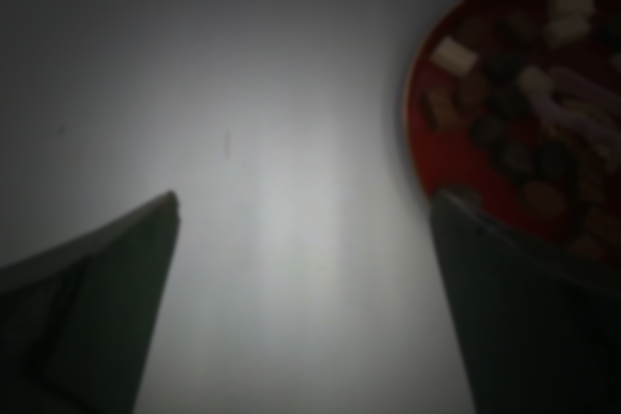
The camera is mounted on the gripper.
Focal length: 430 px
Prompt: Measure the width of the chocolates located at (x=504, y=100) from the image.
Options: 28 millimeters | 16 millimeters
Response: 28 millimeters

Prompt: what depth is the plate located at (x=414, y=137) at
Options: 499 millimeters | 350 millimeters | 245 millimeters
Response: 350 millimeters

